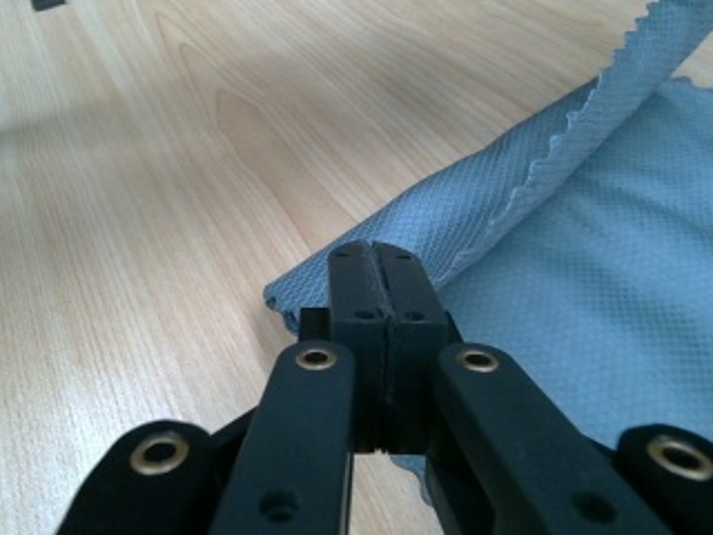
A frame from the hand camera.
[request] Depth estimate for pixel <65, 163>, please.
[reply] Close to 8.5 inches.
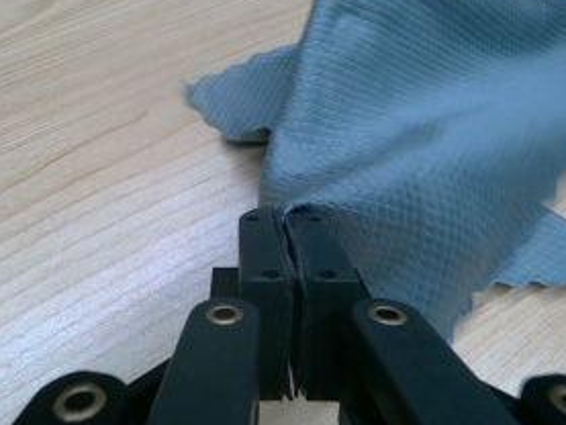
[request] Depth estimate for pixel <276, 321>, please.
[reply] Close to 3.1 inches.
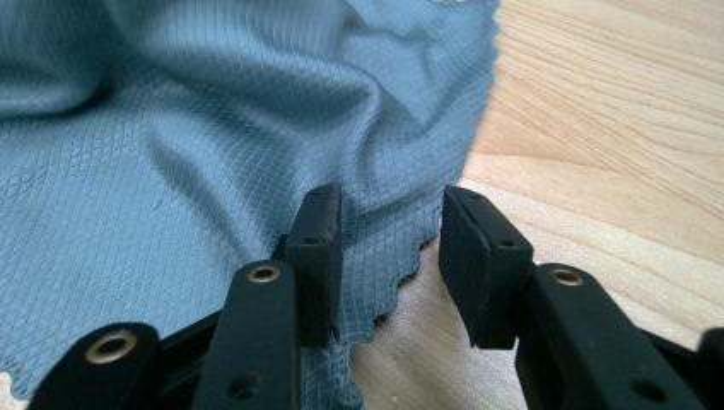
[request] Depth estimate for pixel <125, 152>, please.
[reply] Close to 4.4 inches.
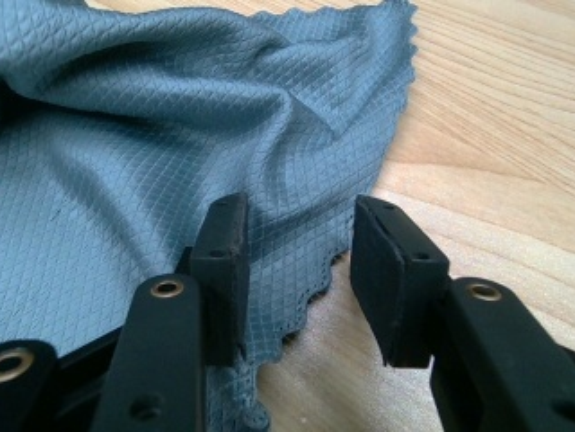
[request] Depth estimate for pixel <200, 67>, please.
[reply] Close to 4.5 inches.
